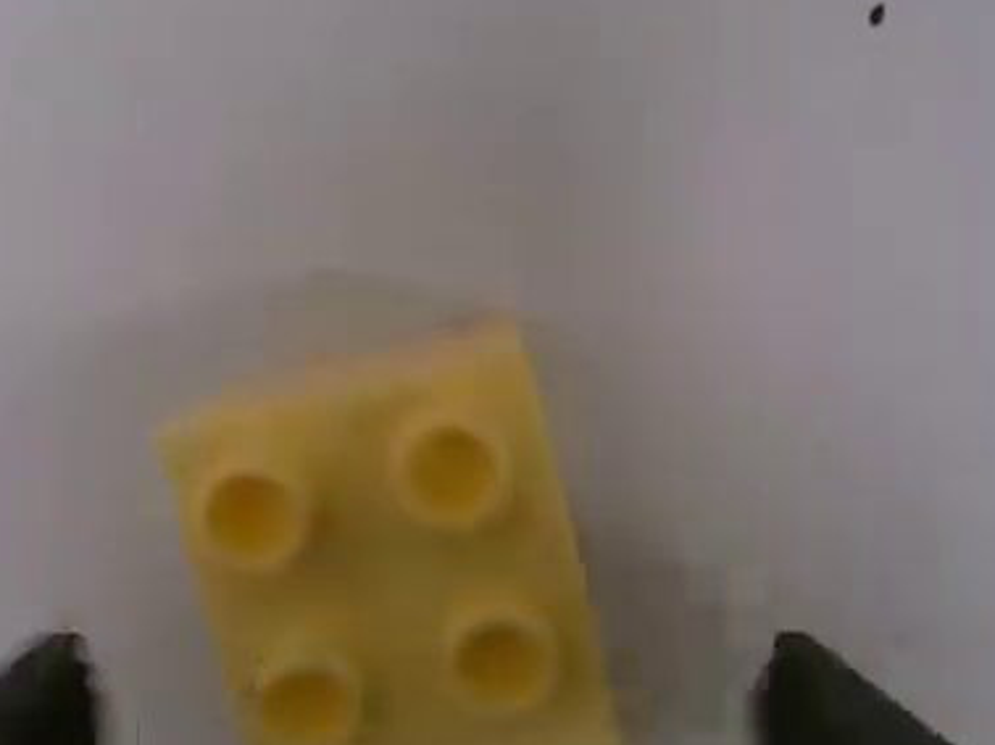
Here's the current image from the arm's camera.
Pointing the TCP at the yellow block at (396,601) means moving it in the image up.
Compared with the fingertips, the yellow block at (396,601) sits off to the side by 0.2 centimetres left.
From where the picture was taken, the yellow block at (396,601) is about 8.5 centimetres away.
